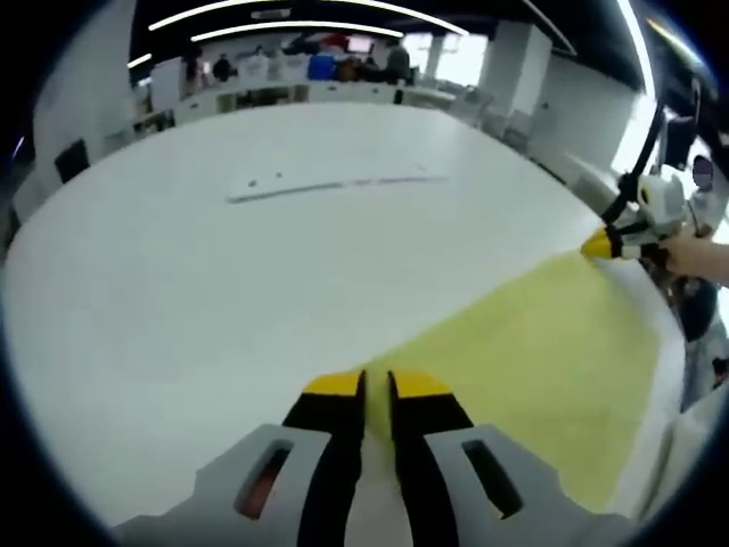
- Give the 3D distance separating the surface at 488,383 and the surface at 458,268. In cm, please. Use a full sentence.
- The surface at 458,268 lies at a distance from the surface at 488,383 of about 10.2 cm.
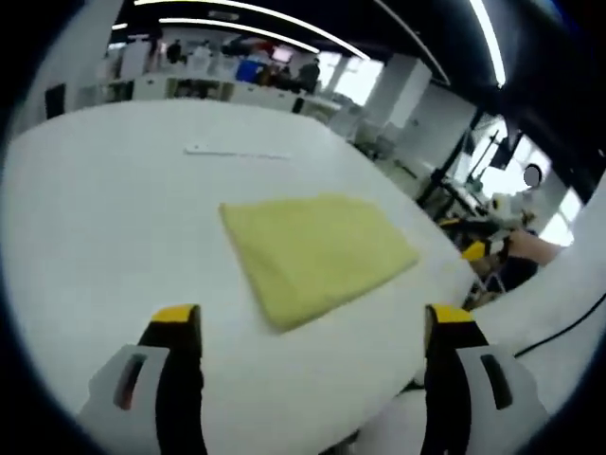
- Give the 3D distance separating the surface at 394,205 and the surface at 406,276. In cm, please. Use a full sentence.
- The surface at 406,276 lies at a distance from the surface at 394,205 of about 29.5 cm.
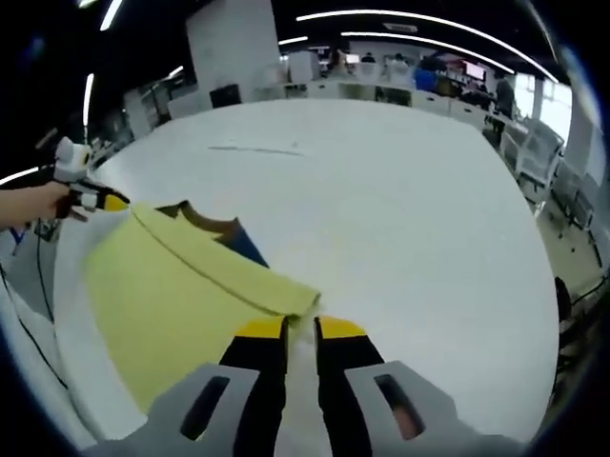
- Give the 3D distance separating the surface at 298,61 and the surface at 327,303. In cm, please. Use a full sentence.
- The surface at 327,303 lies at a distance from the surface at 298,61 of about 255.8 cm.
